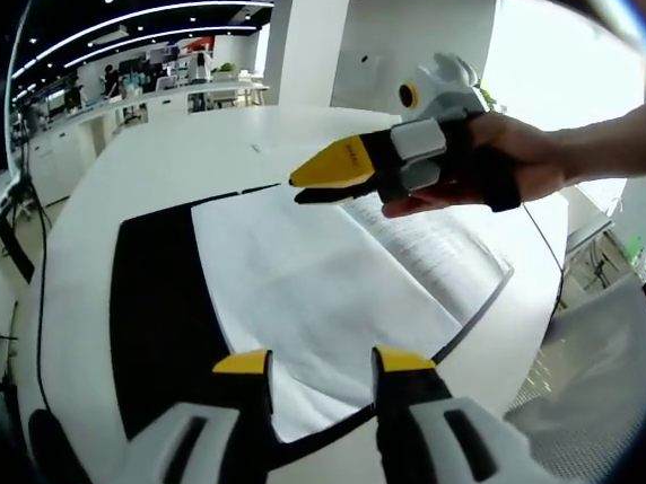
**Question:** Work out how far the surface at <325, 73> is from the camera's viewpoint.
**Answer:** It's roughly 2.48 m from the lens.

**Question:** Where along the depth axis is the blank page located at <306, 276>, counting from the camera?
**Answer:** The blank page located at <306, 276> sits about 0.22 m away.

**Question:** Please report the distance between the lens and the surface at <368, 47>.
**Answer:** Roughly 2.48 m from the viewpoint.

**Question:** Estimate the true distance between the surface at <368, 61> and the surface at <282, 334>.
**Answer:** That's roughly 3.60 m.

